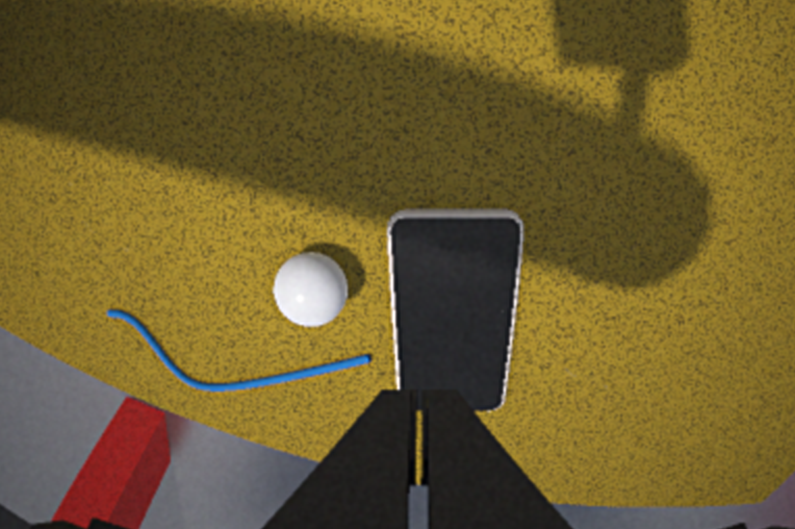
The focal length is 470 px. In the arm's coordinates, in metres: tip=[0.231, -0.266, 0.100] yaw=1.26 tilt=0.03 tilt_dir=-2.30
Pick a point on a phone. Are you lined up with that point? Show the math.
Phone: pixel (454, 300)
Going straight down, the gripper lands at: (429, 182)
Error right in the image ≈ 0.017 m
Error up in the image ≈ -0.072 m
Image right, in the arm's axes = (cos(yaw), sin(yaw)) = (cos(1.26), sin(1.26)) = (0.306, 0.952)
Image up, in the arm's axes = (-sin(yaw), cos(yaw)) = (-0.952, 0.306)
Move = error right × image right + error up × image up = 0.017 × (0.306, 0.952) + (-0.072) × (-0.952, 0.306) = (0.074, -0.006) m
New position = tip + move = (0.231, -0.266) + (0.074, -0.006) = (0.305, -0.272) m
Length of the move = √(0.074² + (-0.006)²) = 0.074 m
Lined up (within 0.02 m)? 0.074 ≥ 0.02, so no
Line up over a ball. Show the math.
Ball: pixel (311, 288)
Going straight down, the gripper lands at: (429, 182)
Error right in the image ≈ -0.061 m
Error up in the image ≈ -0.046 m
Image right, in the arm's axes = (cos(yaw), sin(yaw)) = (cos(1.26), sin(1.26)) = (0.306, 0.952)
Image up, in the arm's axes = (-sin(yaw), cos(yaw)) = (-0.952, 0.306)
Move = error right × image right + error up × image up = -0.061 × (0.306, 0.952) + (-0.046) × (-0.952, 0.306) = (0.025, -0.072) m
New position = tip + move = (0.231, -0.266) + (0.025, -0.072) = (0.256, -0.338) m
Length of the move = √(0.025² + (-0.072)²) = 0.076 m
Lined up already (within 0.02 m)? 0.076 ≥ 0.02, so no
